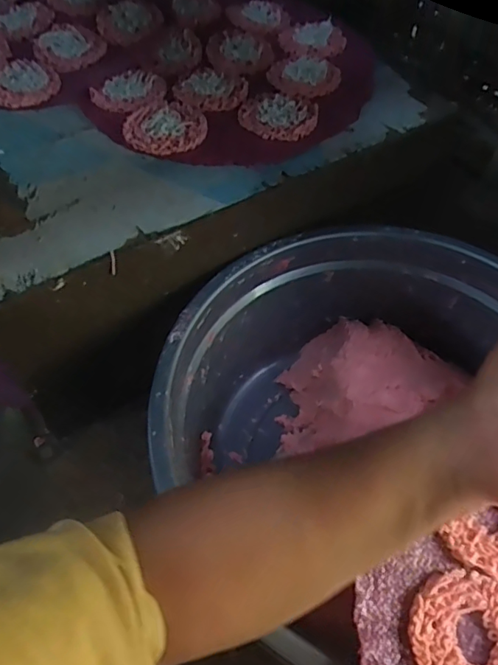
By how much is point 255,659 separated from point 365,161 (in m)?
0.470

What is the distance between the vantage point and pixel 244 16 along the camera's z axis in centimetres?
62.9

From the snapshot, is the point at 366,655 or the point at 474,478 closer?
the point at 474,478

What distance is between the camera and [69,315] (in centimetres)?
45.4

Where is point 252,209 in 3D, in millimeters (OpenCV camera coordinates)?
(3, -113, 481)

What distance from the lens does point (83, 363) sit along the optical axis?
512 mm

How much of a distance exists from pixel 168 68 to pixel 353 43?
22.6 cm

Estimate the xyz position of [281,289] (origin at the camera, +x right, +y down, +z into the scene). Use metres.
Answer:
(0.034, -0.046, 0.563)

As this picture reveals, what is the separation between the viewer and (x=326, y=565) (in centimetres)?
25.3

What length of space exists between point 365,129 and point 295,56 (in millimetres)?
144

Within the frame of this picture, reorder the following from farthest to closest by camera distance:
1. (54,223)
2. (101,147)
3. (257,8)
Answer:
(257,8)
(101,147)
(54,223)

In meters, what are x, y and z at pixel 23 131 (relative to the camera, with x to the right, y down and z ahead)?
(-0.219, -0.195, 0.512)

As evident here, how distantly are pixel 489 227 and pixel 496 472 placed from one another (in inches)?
17.76

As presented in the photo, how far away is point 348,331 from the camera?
610 mm

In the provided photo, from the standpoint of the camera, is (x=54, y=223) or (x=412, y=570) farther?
(x=54, y=223)

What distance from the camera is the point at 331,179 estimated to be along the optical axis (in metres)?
0.516

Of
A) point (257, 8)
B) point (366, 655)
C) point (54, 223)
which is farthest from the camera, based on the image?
point (257, 8)

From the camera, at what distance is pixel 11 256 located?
41.8 cm

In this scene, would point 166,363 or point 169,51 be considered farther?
point 169,51

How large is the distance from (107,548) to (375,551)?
4.99 inches

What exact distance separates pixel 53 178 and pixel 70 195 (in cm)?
3.1

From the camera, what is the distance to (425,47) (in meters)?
0.770

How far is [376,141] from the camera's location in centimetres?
52.6
